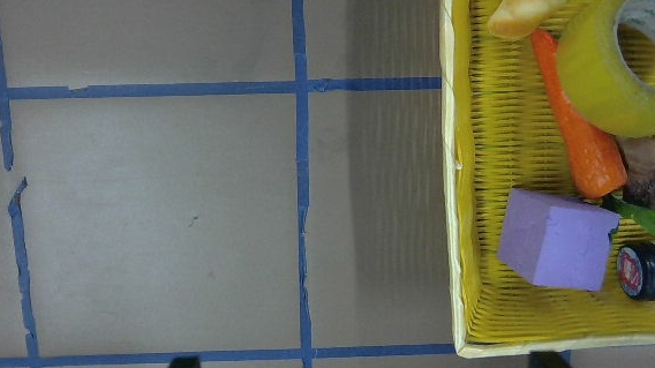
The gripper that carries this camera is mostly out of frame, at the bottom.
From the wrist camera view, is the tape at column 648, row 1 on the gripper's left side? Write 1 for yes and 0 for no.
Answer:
0
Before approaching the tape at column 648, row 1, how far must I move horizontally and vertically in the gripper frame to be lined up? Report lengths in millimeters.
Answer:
right by 222 millimeters / up by 158 millimeters
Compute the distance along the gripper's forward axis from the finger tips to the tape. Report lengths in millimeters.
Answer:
244 millimeters
